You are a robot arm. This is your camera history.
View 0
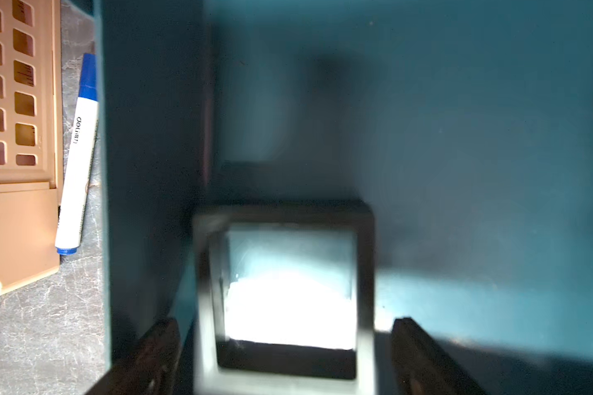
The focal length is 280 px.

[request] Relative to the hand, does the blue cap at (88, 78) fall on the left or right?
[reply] left
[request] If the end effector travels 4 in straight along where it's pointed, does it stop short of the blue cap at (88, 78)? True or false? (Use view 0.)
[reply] true
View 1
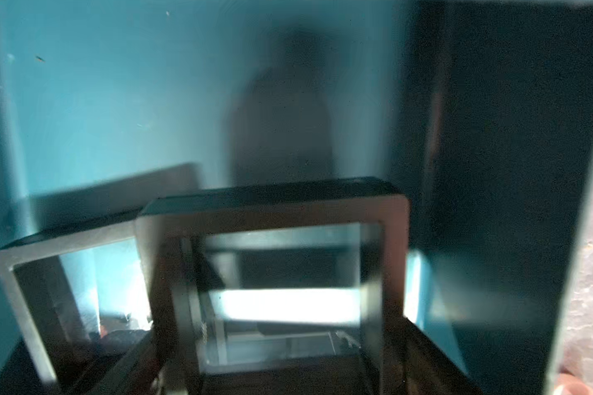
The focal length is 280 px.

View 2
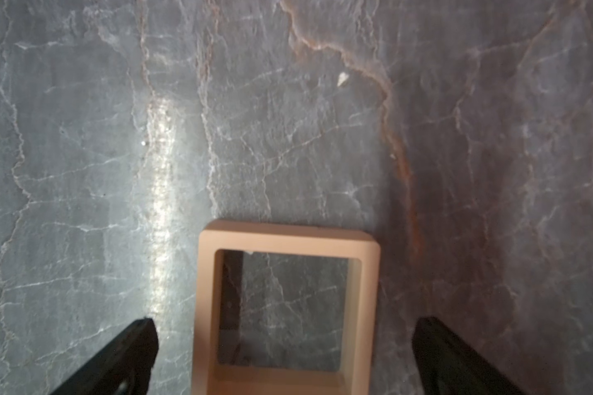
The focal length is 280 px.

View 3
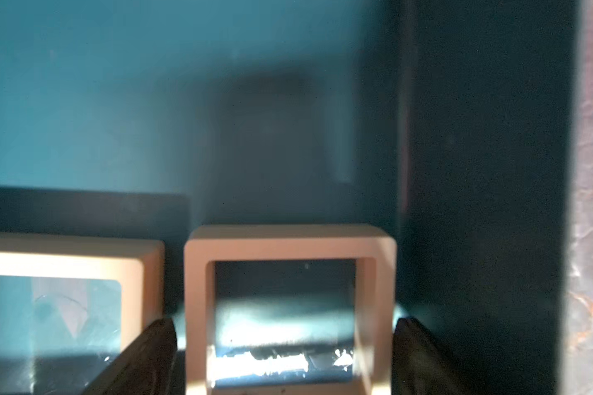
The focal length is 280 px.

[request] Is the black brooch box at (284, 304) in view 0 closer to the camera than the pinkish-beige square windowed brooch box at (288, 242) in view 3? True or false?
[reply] false
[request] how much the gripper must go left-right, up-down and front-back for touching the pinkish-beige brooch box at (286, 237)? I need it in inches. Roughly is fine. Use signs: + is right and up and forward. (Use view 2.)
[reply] (0, 1, 1)
